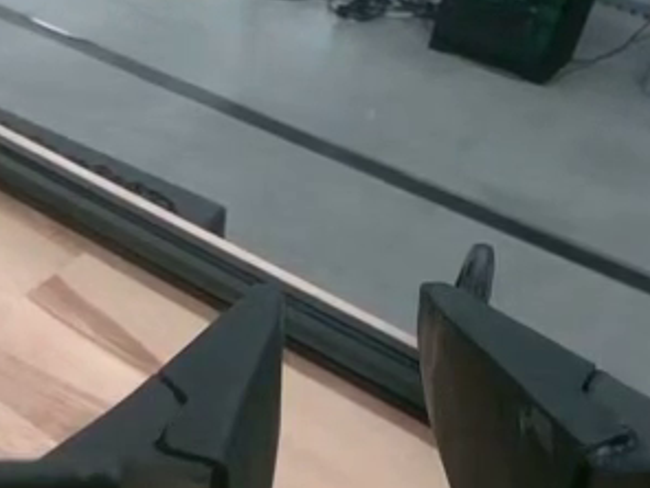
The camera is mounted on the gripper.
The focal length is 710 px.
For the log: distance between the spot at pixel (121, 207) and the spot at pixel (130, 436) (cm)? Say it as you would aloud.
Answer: Thirty-three centimetres
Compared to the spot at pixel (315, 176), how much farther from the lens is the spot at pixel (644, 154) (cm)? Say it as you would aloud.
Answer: Thirty-seven centimetres
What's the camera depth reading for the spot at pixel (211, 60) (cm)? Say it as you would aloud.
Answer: Two hundred thirty centimetres
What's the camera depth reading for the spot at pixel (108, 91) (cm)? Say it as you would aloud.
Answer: Two hundred six centimetres
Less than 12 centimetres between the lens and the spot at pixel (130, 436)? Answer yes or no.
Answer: Yes
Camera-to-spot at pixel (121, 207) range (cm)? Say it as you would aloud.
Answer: Thirty-eight centimetres
